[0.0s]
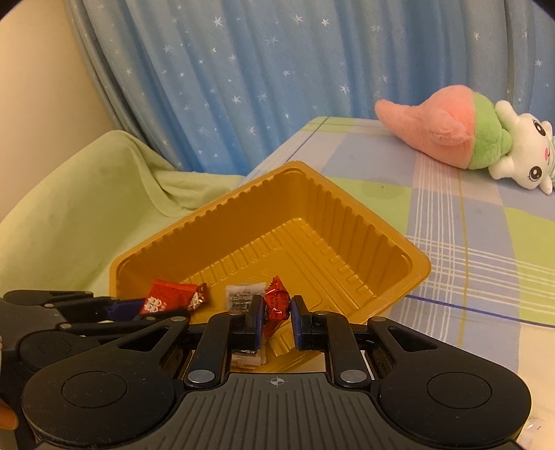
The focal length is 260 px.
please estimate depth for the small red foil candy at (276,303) approx. 140 mm
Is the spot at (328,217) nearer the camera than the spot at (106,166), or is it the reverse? the spot at (328,217)
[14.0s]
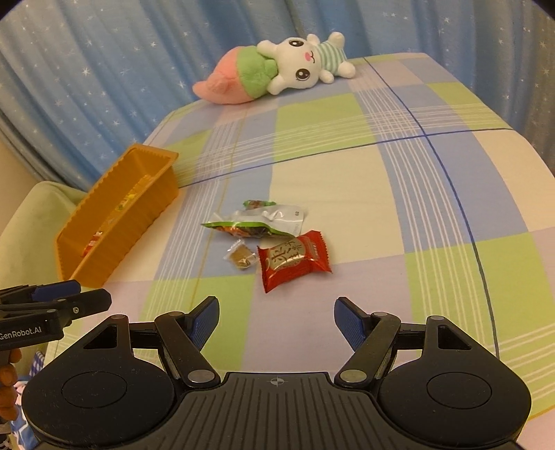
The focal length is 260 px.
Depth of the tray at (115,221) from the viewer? approx. 311 mm
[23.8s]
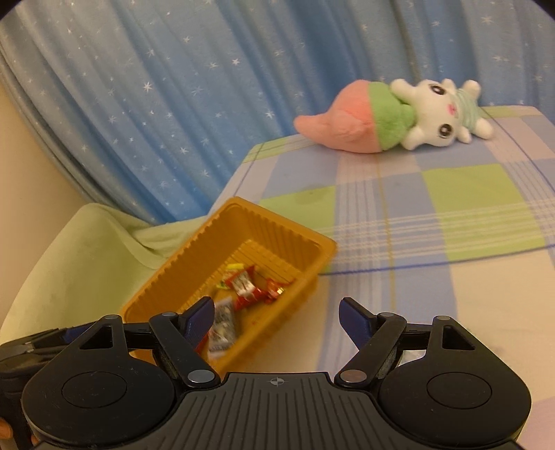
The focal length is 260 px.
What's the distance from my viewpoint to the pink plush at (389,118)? approx. 358 mm
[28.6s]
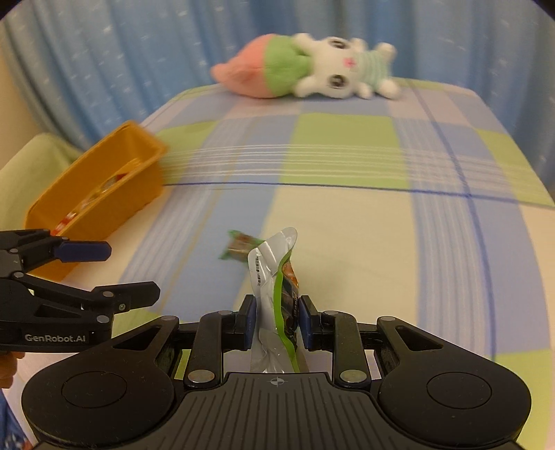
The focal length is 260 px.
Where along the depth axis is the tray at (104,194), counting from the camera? approx. 246 mm
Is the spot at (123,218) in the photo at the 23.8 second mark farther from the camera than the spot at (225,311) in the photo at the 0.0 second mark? yes
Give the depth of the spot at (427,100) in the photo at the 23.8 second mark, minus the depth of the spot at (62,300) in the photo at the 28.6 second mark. 226 mm
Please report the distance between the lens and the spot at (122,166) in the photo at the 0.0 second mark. approx. 937 mm
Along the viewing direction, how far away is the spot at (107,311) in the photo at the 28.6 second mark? approx. 123 mm
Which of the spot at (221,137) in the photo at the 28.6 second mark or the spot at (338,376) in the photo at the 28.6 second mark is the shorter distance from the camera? the spot at (338,376) in the photo at the 28.6 second mark
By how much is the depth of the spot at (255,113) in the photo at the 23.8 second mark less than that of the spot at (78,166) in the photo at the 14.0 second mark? 333 mm
